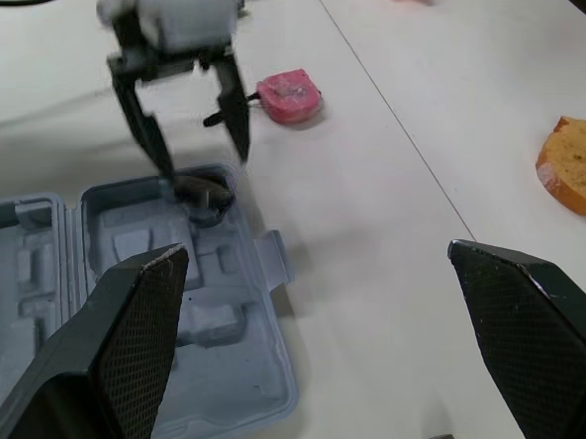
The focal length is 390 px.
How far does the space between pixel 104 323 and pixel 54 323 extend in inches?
8.98

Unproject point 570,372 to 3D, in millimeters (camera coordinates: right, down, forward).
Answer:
(44, 24, 61)

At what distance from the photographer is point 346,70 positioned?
446 millimetres

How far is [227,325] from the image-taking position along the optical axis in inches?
10.24

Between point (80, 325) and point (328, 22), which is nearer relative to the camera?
point (80, 325)

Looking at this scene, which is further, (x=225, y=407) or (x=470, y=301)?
(x=225, y=407)

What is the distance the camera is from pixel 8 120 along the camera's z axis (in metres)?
0.345

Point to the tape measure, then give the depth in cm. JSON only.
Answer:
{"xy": [289, 95], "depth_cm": 38.3}

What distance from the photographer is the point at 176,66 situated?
244 millimetres

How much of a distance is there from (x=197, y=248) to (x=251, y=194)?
72 millimetres

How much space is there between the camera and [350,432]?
24.7 centimetres

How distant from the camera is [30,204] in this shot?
0.922ft

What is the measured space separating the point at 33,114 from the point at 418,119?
381 millimetres

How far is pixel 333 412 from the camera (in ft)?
0.825

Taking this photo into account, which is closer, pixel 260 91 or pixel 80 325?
pixel 80 325

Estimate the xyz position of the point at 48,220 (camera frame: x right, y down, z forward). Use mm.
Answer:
(-184, 1, 288)

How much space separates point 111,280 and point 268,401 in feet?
0.661

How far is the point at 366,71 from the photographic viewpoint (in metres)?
0.451
